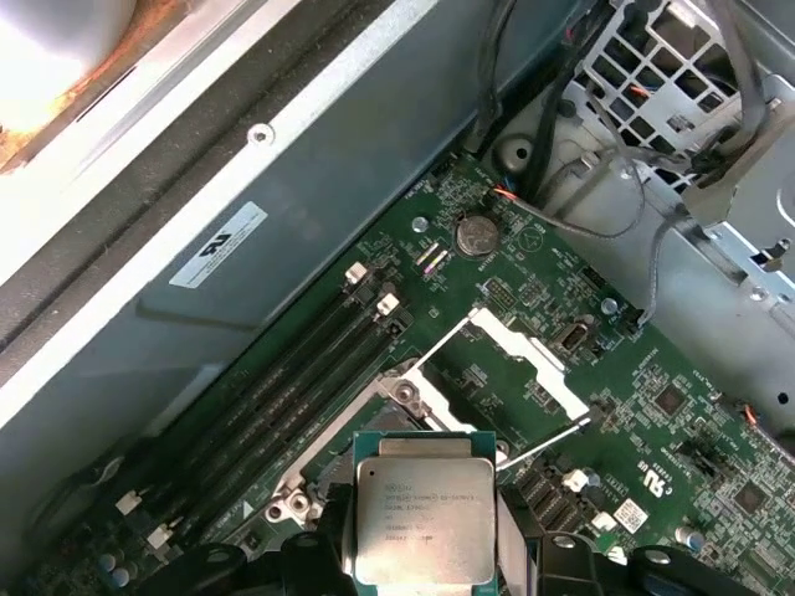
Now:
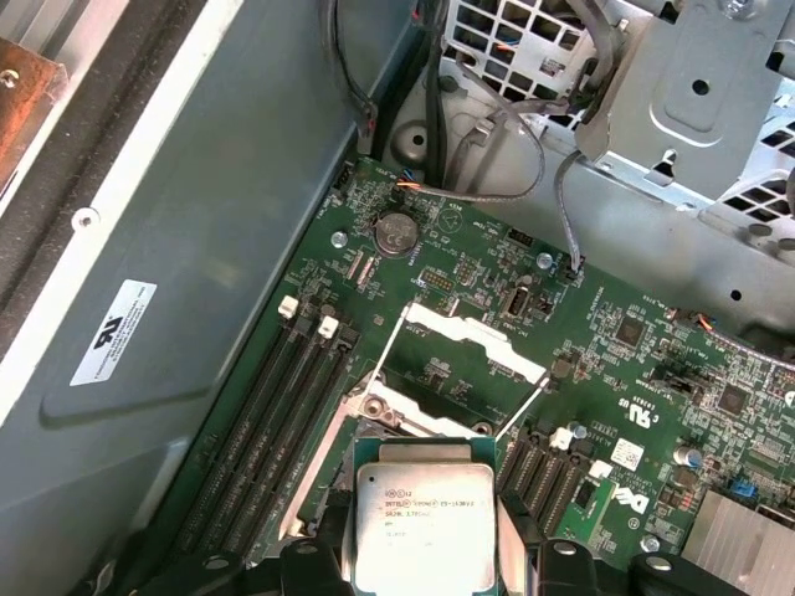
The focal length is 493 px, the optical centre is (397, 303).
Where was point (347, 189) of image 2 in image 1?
[442, 179]
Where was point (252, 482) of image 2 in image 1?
[269, 426]
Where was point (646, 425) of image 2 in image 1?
[658, 494]
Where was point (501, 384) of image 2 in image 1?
[530, 410]
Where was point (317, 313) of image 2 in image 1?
[377, 288]
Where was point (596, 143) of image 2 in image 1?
[712, 210]
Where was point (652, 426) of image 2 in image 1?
[663, 497]
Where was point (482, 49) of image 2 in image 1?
[616, 85]
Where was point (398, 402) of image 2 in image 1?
[429, 396]
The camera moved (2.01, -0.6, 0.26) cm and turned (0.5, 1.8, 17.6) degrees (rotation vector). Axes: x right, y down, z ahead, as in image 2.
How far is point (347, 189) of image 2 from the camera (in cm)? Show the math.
Same point in image 1: (442, 179)
Lens distortion: small
With the camera's turn undone = (442, 179) rotated by (-0.5, -1.8, -17.6) degrees = (388, 178)
Disparity in x = 388 - 347 = 41 px
Pixels from centre = 388 - 397 = -9 px
Depth = (focal length * move right - pixels from centre * move ahead) / disparity = (493 * 2.01 - (-9) * 0.26) / 41 = (990.93 - (-2.34)) / 41 = 993.27 / 41 = 24.2 cm
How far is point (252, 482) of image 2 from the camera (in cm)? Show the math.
Same point in image 1: (269, 426)
Lens distortion: small
With the camera's turn undone = (269, 426) rotated by (-0.5, -1.8, -17.6) degrees = (297, 467)
Disparity in x = 297 - 252 = 45 px
Pixels from centre = 297 - 397 = -100 px
Depth = (focal length * move right - pixels from centre * move ahead) / disparity = (493 * 2.01 - (-100) * 0.26) / 45 = (990.93 - (-26)) / 45 = 1016.93 / 45 = 22.6 cm
